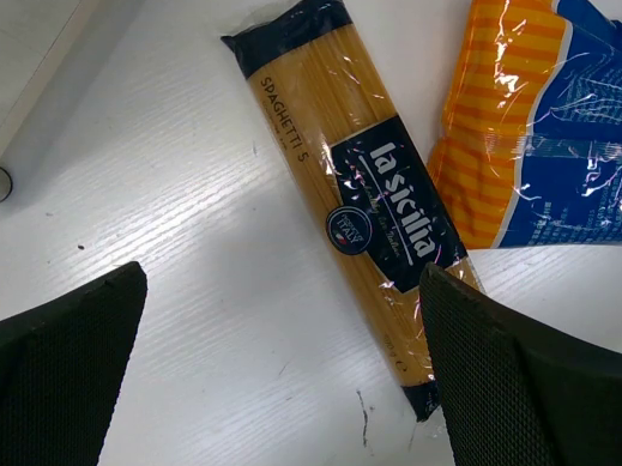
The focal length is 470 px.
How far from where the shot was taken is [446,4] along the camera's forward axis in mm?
323

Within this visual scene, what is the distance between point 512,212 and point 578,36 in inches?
4.19

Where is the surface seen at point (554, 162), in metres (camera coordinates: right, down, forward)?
(0.147, -0.043, 0.285)

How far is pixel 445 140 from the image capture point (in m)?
0.305

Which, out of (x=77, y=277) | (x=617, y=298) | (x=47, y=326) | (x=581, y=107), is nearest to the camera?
(x=47, y=326)

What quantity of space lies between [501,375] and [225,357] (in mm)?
257

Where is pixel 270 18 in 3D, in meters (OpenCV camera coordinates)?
(-0.027, -0.141, 0.304)

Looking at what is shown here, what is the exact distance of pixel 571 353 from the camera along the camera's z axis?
77mm

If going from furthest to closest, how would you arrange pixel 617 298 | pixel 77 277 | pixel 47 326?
pixel 617 298 > pixel 77 277 > pixel 47 326

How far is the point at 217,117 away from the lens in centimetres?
30.8

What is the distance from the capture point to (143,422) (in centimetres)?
31.2

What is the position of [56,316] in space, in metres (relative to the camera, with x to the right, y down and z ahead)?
(-0.054, 0.018, 0.099)

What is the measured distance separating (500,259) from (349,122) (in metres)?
0.149

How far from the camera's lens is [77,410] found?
10.6cm

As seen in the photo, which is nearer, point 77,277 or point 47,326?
point 47,326

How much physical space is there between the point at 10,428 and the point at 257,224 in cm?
23.6

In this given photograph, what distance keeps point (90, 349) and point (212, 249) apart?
0.202 m

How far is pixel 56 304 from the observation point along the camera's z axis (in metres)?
0.107

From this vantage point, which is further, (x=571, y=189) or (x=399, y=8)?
(x=399, y=8)

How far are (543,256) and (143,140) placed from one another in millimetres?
291

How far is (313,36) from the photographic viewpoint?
28.5 centimetres

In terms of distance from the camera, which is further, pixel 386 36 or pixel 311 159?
pixel 386 36

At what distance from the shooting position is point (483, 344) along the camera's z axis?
9.2cm
